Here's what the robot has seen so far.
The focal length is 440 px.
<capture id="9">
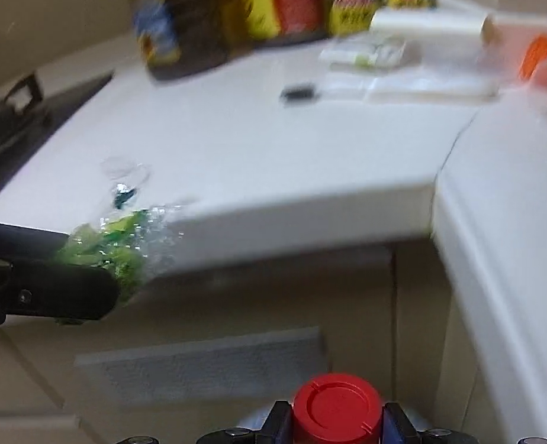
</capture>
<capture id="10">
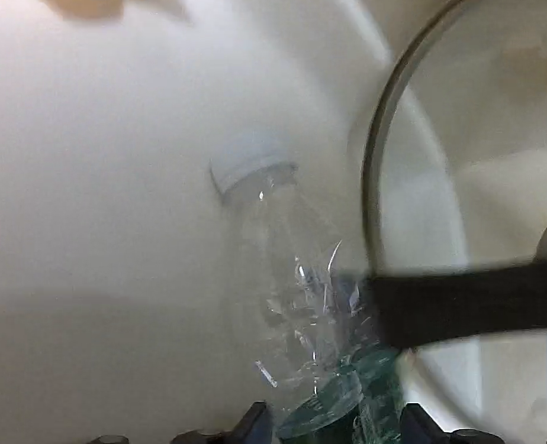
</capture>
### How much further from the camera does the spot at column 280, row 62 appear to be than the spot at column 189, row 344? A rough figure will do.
13 centimetres

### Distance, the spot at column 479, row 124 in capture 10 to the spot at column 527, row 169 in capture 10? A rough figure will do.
7 centimetres

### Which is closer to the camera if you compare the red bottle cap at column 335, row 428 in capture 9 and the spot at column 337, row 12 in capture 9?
The red bottle cap at column 335, row 428 in capture 9

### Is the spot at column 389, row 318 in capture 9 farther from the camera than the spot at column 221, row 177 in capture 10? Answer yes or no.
Yes

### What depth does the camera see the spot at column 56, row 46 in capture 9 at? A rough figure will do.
75 centimetres

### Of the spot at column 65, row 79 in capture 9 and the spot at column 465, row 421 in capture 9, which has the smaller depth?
The spot at column 465, row 421 in capture 9

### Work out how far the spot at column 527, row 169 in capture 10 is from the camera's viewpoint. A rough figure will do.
36 centimetres

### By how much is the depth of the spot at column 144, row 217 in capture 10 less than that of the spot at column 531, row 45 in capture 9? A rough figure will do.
20 centimetres

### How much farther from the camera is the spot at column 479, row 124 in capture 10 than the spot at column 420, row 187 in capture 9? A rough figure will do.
10 centimetres

